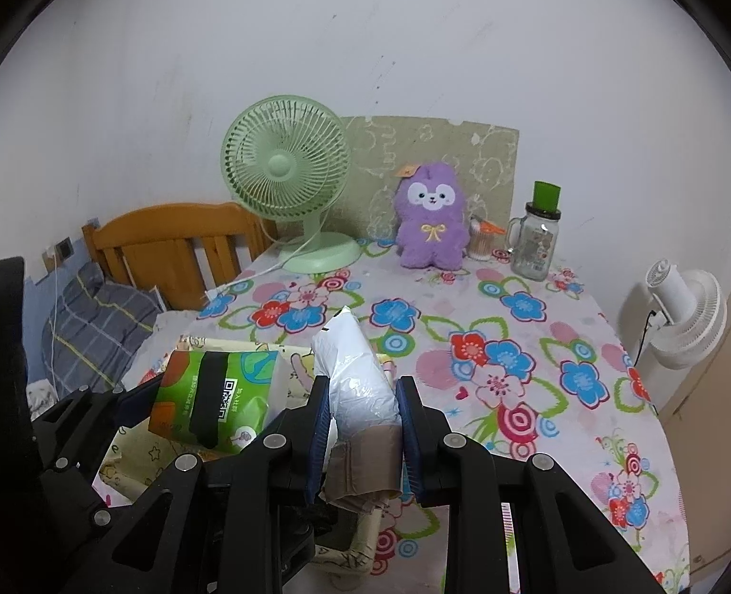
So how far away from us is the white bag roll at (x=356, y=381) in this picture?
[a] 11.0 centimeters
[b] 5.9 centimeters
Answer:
a
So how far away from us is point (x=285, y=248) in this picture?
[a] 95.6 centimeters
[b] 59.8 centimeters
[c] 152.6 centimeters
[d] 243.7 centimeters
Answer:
b
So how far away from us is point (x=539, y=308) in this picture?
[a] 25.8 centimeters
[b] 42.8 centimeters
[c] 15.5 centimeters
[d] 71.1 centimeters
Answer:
b
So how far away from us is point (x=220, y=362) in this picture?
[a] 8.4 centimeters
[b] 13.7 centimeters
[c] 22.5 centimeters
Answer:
b
